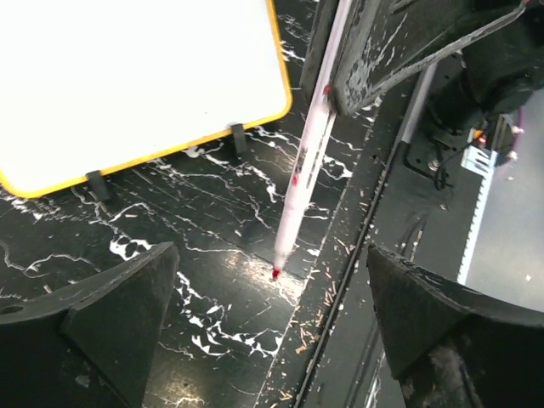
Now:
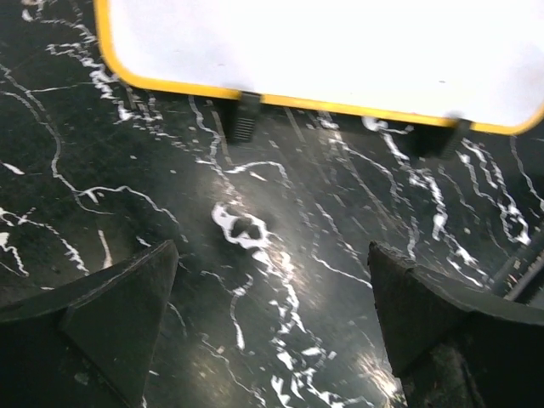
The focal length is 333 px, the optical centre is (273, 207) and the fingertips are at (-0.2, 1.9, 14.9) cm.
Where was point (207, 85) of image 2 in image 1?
[71, 178]
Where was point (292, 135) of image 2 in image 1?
[144, 183]
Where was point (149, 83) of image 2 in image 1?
[39, 193]
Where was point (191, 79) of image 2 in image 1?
[60, 179]
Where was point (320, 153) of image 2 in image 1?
[166, 185]
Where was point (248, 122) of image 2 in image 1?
[102, 189]
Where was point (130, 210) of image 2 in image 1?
[59, 267]
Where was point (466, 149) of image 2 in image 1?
[269, 138]
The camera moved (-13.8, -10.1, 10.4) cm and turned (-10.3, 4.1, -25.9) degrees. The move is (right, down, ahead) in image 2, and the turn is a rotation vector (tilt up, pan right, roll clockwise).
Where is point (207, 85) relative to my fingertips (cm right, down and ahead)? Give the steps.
Same point in image 1: (71, 178)
Lens distortion: small
Without the rotation = (71, 178) rotated by (10.3, -4.1, 25.9) degrees = (76, 13)
Shift in x = 76 - 207 = -131 px
Pixels from centre = 76 - 273 = -197 px
Depth = (focal length × move right - pixels from centre × move ahead) / shift = (333 × (-13.8) - (-197) × 10.4) / (-131) = (-4595.4 - (-2048.8)) / (-131) = -2546.6 / (-131) = 19.4 cm
Right of the camera = (x - centre x) × depth / focal length = (207 - 273) × 19.4 / 333 = -3.8 cm
Down from the camera = (y - centre y) × depth / focal length = (85 - 207) × 19.4 / 333 = -7.1 cm
From the fingertips = (right, down, depth) - fingertips = (-3.8, -7.1, 19.4) - (-0.2, 1.9, 14.9) = (-3.6, -9.0, 4.5) cm
Between the fingers? no
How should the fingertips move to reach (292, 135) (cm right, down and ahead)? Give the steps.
Same point in image 1: (144, 183)
Lens distortion: small
Without the rotation = (144, 183) rotated by (10.3, -4.1, 25.9) degrees = (149, 57)
Shift in x = 149 - 292 = -143 px
Pixels from centre = 149 - 273 = -124 px
Depth = (focal length × move right - pixels from centre × move ahead) / shift = (333 × (-13.8) - (-124) × 10.4) / (-143) = (-4595.4 - (-1289.6)) / (-143) = -3305.8 / (-143) = 23.1 cm
Right of the camera = (x - centre x) × depth / focal length = (292 - 273) × 23.1 / 333 = 1.3 cm
Down from the camera = (y - centre y) × depth / focal length = (135 - 207) × 23.1 / 333 = -5.0 cm
From the fingertips = (right, down, depth) - fingertips = (1.3, -5.0, 23.1) - (-0.2, 1.9, 14.9) = (1.5, -6.9, 8.2) cm
Between the fingers? no
